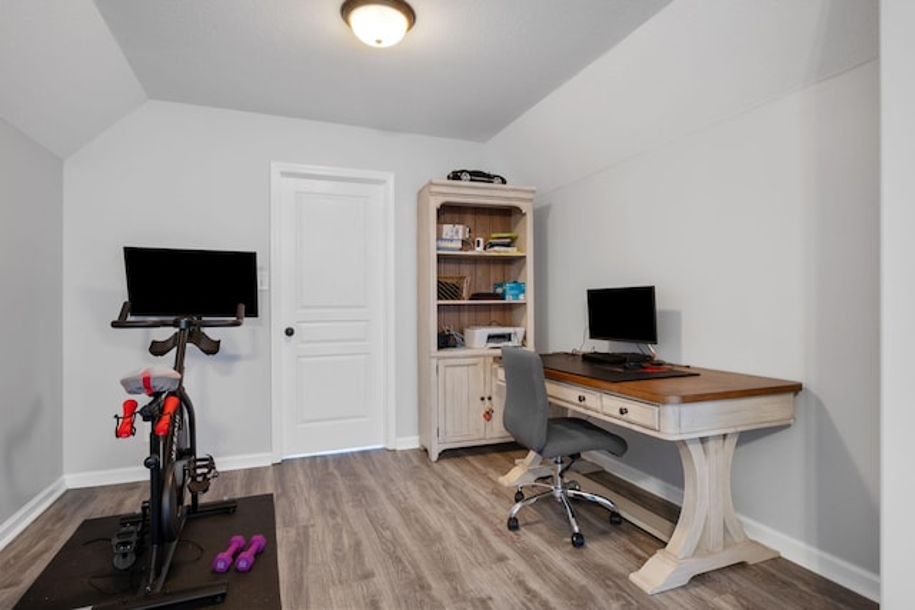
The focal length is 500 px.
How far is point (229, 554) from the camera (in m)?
2.215
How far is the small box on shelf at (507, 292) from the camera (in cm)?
395.1
